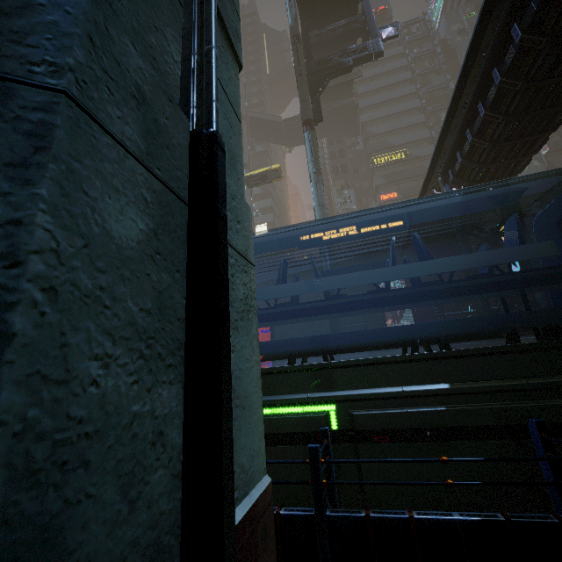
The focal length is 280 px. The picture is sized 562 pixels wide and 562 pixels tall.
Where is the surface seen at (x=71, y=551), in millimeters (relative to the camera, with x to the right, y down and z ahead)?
(-578, 748, 776)

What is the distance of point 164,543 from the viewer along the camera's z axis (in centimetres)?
110

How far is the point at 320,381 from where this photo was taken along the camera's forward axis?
14.0ft

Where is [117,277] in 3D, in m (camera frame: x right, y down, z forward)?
(-0.63, -0.01, 1.08)

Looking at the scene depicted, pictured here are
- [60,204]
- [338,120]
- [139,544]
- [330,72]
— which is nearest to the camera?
[60,204]

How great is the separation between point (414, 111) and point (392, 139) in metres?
5.87

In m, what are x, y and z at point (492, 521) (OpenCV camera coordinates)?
(1.71, 1.94, 2.28)

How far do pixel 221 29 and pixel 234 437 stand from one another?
4022mm

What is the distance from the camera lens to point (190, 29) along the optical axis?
2406 millimetres

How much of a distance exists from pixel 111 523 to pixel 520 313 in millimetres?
5001

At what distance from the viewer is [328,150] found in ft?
156

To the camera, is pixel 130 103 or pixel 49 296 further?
pixel 130 103

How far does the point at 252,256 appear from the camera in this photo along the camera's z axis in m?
2.71

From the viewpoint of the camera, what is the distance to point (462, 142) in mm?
12945

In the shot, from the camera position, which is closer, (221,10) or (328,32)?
(221,10)

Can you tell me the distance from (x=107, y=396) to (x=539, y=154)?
59.9 metres

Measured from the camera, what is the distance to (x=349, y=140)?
4869 centimetres

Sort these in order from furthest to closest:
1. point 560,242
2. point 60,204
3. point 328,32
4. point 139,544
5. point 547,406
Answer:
point 328,32 > point 560,242 > point 547,406 > point 139,544 > point 60,204

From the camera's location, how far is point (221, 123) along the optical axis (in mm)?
2627

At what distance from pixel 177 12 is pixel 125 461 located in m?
2.86

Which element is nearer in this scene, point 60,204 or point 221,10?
point 60,204

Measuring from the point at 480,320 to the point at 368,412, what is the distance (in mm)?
2112

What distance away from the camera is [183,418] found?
1.33 meters
